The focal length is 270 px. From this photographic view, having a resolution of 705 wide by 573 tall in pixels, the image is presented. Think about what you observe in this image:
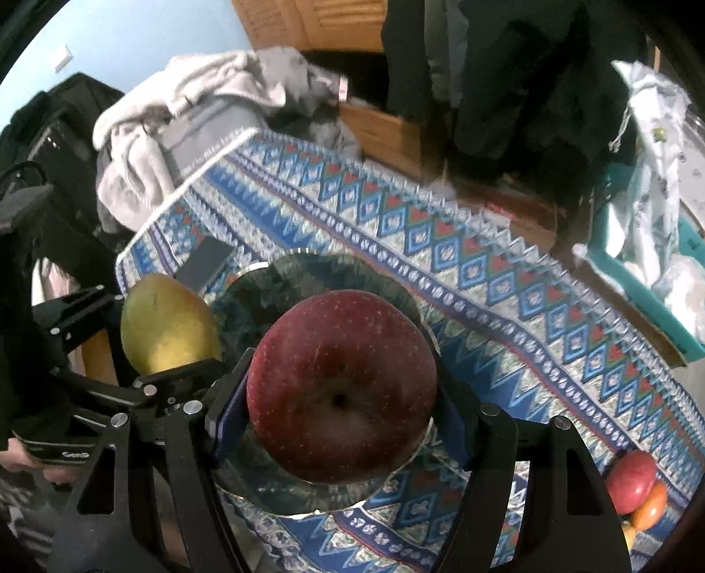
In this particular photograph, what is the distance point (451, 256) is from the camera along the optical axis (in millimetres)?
268

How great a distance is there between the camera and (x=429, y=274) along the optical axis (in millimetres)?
270

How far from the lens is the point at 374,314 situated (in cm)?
8.4

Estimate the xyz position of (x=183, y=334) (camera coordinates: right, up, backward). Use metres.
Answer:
(-0.087, -0.027, -0.131)

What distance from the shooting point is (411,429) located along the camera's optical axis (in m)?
0.076

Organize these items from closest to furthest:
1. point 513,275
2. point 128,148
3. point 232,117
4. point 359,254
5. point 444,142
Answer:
point 513,275 < point 359,254 < point 128,148 < point 232,117 < point 444,142

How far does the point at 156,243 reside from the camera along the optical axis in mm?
400

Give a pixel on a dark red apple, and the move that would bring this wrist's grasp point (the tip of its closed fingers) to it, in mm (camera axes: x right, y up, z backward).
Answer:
[341,383], offset (-1, 8, 54)

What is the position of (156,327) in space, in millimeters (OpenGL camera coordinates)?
(-102, -23, -124)

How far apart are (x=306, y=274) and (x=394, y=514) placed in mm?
248

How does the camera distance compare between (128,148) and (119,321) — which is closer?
(119,321)

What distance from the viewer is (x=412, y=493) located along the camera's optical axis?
164 mm

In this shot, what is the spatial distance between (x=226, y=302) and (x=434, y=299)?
8.71 inches

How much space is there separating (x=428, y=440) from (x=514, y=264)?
190 millimetres

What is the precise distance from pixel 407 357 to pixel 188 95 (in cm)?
54.5

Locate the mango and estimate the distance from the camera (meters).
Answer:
(168, 324), 0.127 meters

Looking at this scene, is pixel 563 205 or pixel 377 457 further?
pixel 563 205

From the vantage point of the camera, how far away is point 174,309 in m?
0.131

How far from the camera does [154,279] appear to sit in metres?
0.139
